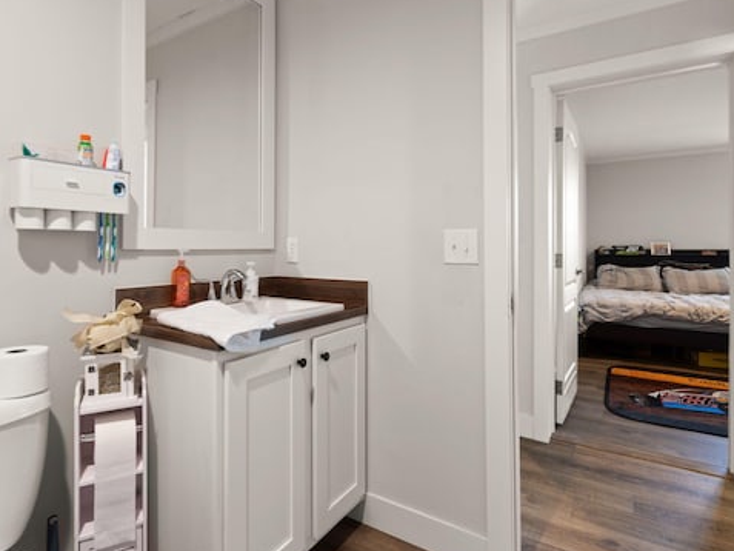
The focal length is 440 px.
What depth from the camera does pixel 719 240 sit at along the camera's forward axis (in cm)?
606

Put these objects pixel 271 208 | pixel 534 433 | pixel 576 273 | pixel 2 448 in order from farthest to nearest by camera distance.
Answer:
pixel 576 273 > pixel 534 433 > pixel 271 208 > pixel 2 448

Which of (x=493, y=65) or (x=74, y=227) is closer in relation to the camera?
(x=74, y=227)

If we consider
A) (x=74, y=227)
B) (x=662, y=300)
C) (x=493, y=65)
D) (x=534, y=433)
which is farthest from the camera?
(x=662, y=300)

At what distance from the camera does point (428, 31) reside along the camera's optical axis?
1.57 metres

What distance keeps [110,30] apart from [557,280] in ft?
8.41

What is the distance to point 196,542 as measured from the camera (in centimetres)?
119

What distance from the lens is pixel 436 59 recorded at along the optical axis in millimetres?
1562

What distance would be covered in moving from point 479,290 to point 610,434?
71.4 inches

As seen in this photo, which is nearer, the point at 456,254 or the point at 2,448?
the point at 2,448

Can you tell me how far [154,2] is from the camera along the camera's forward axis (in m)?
1.45

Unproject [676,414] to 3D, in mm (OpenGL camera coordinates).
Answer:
(1995, -893, -3020)

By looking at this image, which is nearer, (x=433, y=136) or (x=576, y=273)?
(x=433, y=136)

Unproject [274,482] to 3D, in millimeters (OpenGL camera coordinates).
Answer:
(-275, -607, -1315)

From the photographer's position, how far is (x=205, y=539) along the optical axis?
1166mm

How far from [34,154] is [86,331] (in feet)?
1.68

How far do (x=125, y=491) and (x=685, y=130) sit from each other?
611 centimetres

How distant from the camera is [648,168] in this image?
640 centimetres

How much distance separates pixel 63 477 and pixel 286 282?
1013 mm

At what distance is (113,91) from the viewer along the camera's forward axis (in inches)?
53.0

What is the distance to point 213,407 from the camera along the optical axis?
1128 millimetres

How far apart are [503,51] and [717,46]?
1.42 meters

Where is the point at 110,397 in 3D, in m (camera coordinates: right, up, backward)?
(-0.69, -0.33, -1.17)
